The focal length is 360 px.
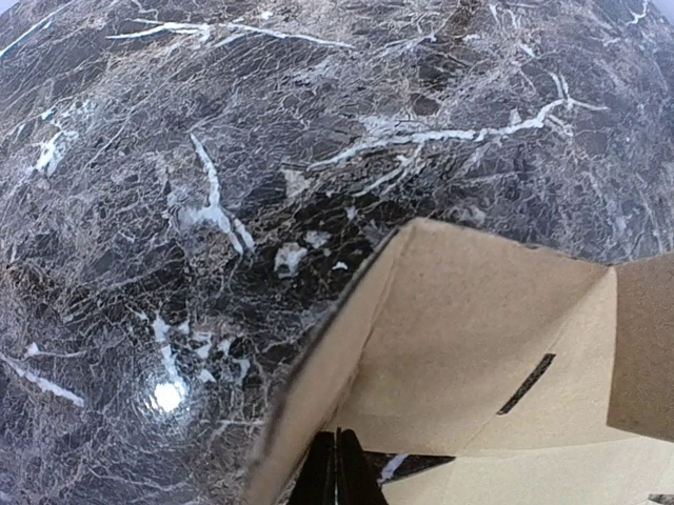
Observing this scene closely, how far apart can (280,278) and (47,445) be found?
0.15 metres

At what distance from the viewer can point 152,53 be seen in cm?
18.4

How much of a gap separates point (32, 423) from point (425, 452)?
19.8cm

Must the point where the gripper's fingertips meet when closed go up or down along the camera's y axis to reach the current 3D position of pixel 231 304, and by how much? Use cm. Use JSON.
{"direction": "up", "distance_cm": 3.2}

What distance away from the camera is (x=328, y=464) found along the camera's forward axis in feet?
0.24

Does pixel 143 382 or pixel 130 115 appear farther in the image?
pixel 130 115

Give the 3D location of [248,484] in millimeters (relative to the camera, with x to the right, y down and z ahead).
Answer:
(-35, 100, 133)

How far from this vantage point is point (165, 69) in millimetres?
181

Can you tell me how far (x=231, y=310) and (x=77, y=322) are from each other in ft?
0.26

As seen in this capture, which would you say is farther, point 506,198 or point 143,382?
point 506,198

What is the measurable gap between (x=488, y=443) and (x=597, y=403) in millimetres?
73

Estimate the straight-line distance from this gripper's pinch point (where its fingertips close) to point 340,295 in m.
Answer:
0.07

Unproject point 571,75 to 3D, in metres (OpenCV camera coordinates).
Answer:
(0.180, -0.133, 0.203)

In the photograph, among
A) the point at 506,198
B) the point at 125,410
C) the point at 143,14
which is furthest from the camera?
the point at 143,14

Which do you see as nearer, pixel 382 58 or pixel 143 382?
pixel 143 382

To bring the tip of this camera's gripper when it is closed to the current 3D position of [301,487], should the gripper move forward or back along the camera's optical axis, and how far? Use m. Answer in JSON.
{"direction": "back", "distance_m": 0.029}

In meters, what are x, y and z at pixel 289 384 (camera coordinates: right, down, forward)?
(-0.016, 0.055, 0.145)

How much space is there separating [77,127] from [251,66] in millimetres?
110

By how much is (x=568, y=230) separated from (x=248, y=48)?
211 mm

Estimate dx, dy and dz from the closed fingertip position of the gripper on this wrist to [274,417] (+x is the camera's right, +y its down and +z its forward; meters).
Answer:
(-0.025, 0.015, 0.049)

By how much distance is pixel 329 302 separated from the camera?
0.506 feet

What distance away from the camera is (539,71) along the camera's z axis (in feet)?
0.66

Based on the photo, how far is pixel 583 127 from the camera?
0.626 feet

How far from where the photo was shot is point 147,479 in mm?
129

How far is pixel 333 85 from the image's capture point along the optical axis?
18.2 centimetres

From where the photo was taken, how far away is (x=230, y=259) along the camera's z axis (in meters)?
0.16

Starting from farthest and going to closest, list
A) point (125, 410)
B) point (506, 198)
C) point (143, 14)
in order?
point (143, 14), point (506, 198), point (125, 410)
